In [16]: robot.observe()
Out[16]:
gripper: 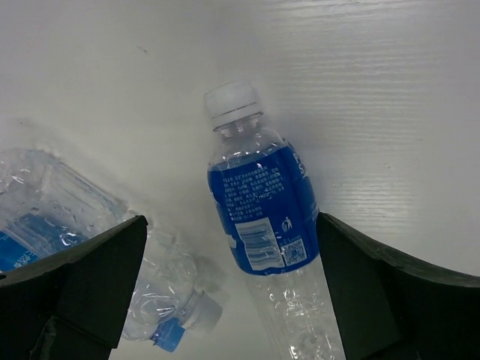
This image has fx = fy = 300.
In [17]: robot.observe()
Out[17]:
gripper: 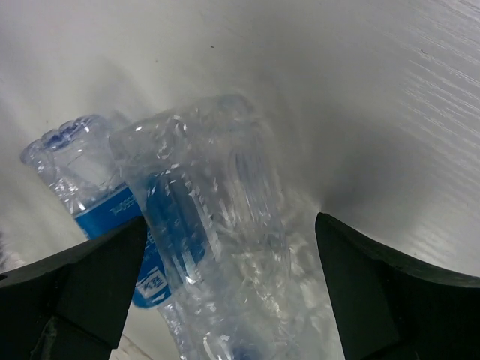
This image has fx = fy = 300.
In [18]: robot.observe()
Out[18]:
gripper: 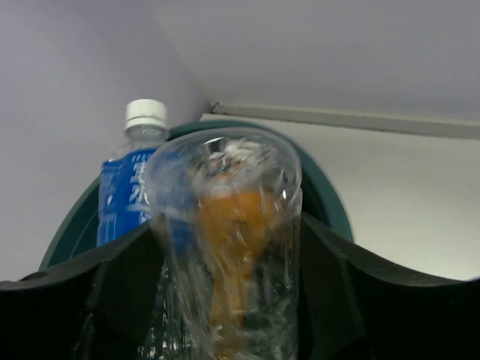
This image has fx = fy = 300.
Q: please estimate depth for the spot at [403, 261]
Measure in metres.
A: 0.353 meters
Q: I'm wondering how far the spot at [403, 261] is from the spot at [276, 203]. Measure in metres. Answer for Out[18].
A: 0.291 meters
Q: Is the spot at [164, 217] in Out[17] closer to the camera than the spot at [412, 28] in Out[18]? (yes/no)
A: Yes
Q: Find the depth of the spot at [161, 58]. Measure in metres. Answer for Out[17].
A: 0.166 meters
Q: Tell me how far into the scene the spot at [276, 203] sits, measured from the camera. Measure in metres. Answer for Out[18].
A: 0.140 meters
